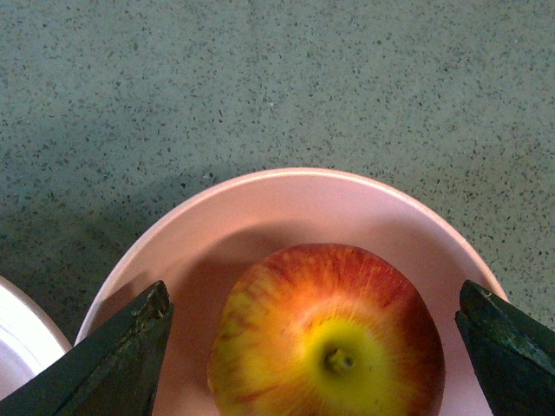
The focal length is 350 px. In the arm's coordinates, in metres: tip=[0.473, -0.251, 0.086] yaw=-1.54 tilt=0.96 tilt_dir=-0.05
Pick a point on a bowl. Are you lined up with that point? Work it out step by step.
Bowl: pixel (251, 216)
Spot straight below the gripper: (307, 285)
Error right in the image ≈ -0.017 m
Error up in the image ≈ 0.028 m
Image right, in the arm's axes = (cos(yaw), sin(yaw)) = (cos(-1.54), sin(-1.54)) = (0.031, -1.000)
Image up, in the arm's axes = (-sin(yaw), cos(yaw)) = (1.000, 0.031)
Move = error right × image right + error up × image up = -0.017 × (0.031, -1.000) + 0.028 × (1.000, 0.031) = (0.027, 0.018) m
New position = tip + move = (0.473, -0.251) + (0.027, 0.018) = (0.500, -0.233) m
Length of the move = √(0.027² + 0.018²) = 0.032 m
Lined up (within 0.02 m)? 0.032 ≥ 0.02, so no
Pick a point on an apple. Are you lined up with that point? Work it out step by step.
Apple: pixel (328, 334)
Spot straight below the gripper: (307, 285)
Error right in the image ≈ 0.003 m
Error up in the image ≈ -0.014 m
Image right, in the arm's axes = (cos(yaw), sin(yaw)) = (cos(-1.54), sin(-1.54)) = (0.031, -1.000)
Image up, in the arm's axes = (-sin(yaw), cos(yaw)) = (1.000, 0.031)
Move = error right × image right + error up × image up = 0.003 × (0.031, -1.000) + (-0.014) × (1.000, 0.031) = (-0.014, -0.003) m
New position = tip + move = (0.473, -0.251) + (-0.014, -0.003) = (0.459, -0.254) m
Length of the move = √((-0.014)² + (-0.003)²) = 0.014 m
Lined up (within 0.02 m)? 0.014 < 0.02, so yes
